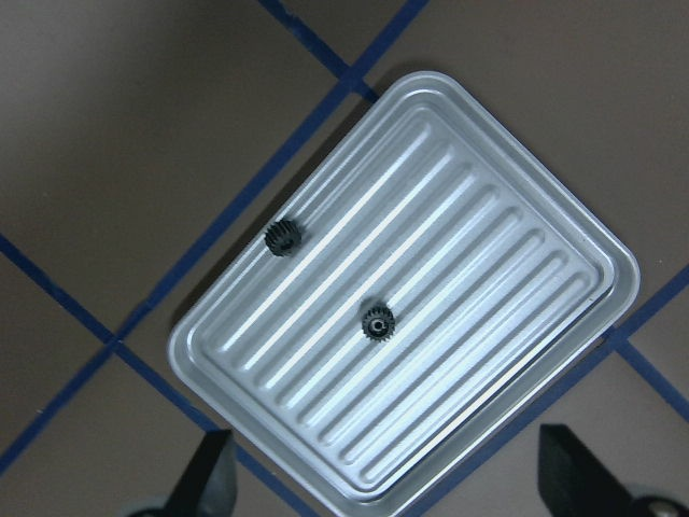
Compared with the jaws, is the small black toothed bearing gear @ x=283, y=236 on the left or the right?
left
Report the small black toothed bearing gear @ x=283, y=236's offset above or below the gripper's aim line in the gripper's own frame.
up 5.5cm
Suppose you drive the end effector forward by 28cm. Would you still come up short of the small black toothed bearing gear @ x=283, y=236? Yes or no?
no
